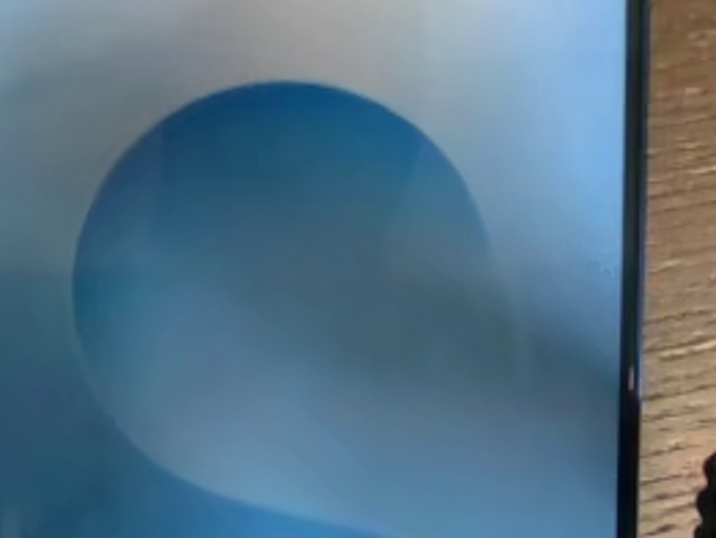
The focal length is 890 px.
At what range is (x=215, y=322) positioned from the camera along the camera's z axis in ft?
0.31

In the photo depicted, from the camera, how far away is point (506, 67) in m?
0.09

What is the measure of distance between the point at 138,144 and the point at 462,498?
2.05 inches

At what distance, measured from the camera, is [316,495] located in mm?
99

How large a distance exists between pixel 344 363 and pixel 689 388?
0.04 m

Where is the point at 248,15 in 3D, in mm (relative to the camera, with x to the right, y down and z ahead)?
(-11, -26, 88)

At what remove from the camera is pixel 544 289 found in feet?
0.32

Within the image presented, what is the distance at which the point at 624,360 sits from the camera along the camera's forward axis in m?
0.10

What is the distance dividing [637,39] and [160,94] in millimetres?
49

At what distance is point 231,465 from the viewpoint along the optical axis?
97 millimetres

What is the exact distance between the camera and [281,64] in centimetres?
8.9

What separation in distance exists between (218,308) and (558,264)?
1.43 inches

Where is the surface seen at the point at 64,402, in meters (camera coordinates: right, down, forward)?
(-0.031, 0.014, 0.094)

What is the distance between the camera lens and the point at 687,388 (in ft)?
0.36

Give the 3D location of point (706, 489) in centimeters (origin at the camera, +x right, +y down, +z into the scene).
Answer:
(4.1, 2.6, 11.0)

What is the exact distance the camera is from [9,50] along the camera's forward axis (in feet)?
0.28

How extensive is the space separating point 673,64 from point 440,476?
0.05 meters

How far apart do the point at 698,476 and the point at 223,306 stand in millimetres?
63
